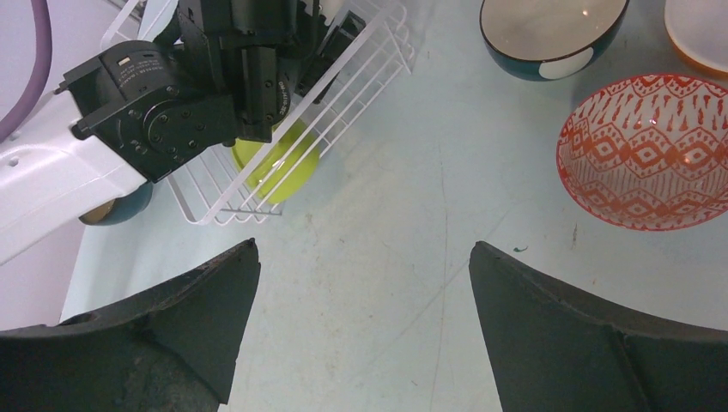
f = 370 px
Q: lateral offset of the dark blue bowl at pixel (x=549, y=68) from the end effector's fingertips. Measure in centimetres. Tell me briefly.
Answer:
Roughly 15.4 cm to the right.
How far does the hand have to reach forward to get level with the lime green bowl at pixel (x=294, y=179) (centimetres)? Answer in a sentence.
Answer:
It's 20.5 cm.
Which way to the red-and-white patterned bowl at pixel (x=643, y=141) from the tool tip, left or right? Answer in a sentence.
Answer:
It's right for the red-and-white patterned bowl at pixel (x=643, y=141).
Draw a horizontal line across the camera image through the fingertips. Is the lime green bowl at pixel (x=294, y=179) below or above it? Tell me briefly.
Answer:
In the camera image, the lime green bowl at pixel (x=294, y=179) is above the fingertips.
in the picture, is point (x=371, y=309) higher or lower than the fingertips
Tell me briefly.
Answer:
Point (x=371, y=309) is lower in the picture.
